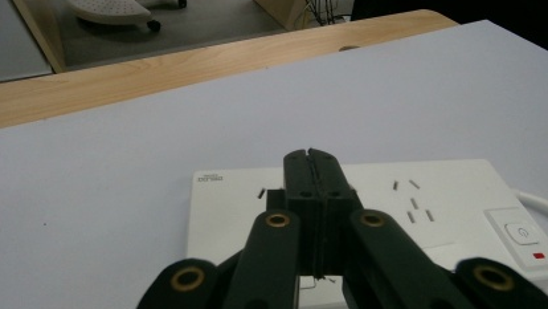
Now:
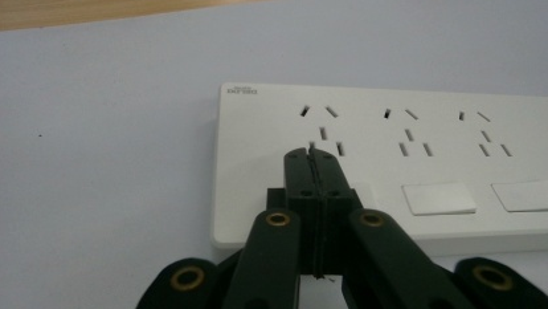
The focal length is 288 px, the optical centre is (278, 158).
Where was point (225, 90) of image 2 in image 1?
[196, 179]
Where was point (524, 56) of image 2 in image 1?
[466, 110]
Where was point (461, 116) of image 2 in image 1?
[395, 185]
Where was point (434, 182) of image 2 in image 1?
hidden
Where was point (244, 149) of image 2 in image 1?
[210, 234]
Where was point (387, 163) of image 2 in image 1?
hidden
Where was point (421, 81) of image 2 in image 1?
[372, 143]
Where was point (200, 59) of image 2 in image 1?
[180, 138]
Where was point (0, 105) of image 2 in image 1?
[11, 198]
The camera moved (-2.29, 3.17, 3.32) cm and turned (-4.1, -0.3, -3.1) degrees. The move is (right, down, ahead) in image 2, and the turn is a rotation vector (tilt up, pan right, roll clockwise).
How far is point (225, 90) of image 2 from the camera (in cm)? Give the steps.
Match in image 1: (196, 179)
Lens distortion: small
With the camera's turn undone = (196, 179) rotated by (4.1, 0.3, 3.1) degrees = (197, 154)
Shift in y = 154 - 90 = 64 px
Pixels from centre = 154 - 158 = -4 px
Depth = (focal length · move down - pixels from centre · move ahead) / shift = (288 · 3.17 - (-4) · 3.32) / 64 = (912.96 - (-13.28)) / 64 = 926.24 / 64 = 14.5 cm
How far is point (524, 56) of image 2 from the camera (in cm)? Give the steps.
Match in image 1: (466, 110)
Lens distortion: small
With the camera's turn undone = (466, 110) rotated by (4.1, 0.3, 3.1) degrees = (474, 99)
Shift in x = 474 - 524 = -50 px
Pixels from centre = 474 - 278 = 196 px
Depth = (focal length · move right - pixels from centre · move ahead) / shift = (288 · (-2.29) - 196 · 3.32) / (-50) = (-659.52 - 650.72) / (-50) = -1310.24 / (-50) = 26.2 cm
